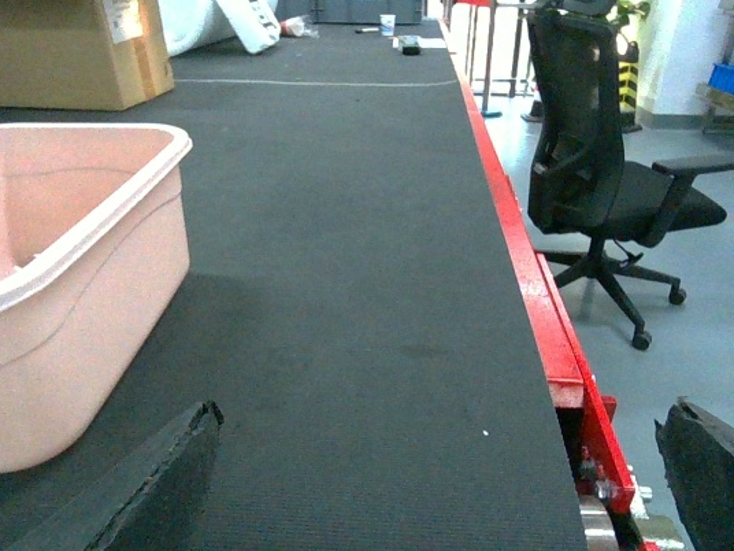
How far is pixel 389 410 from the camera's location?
15.92 inches

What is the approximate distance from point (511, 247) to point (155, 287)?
1.282 feet

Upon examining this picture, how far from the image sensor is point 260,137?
3.427 feet

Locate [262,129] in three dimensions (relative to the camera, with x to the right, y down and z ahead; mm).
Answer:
(-206, -286, 1092)

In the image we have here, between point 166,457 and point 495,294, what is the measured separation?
487 mm

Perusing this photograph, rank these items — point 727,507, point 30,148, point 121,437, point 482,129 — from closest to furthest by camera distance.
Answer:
point 727,507 → point 121,437 → point 30,148 → point 482,129

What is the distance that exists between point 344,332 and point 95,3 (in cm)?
99.9

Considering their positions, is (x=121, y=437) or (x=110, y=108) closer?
(x=121, y=437)

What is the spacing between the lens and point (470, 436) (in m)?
0.38

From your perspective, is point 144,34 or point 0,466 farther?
point 144,34

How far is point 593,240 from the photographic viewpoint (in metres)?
1.84

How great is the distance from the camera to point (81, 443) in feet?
1.25

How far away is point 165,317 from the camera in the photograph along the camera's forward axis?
1.682 feet

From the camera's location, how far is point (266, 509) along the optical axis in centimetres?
33.7

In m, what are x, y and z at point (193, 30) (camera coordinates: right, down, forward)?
(-0.565, -0.798, 1.826)

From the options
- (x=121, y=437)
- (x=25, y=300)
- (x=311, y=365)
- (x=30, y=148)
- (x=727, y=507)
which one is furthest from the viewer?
(x=30, y=148)

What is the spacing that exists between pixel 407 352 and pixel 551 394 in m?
0.12

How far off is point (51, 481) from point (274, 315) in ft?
0.72

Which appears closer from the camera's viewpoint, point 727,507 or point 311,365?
point 727,507

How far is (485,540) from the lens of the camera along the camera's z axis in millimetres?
317

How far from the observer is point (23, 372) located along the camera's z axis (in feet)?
1.03

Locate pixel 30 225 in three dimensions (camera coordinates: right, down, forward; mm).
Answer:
(-341, -51, 567)

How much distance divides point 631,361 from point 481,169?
1107mm
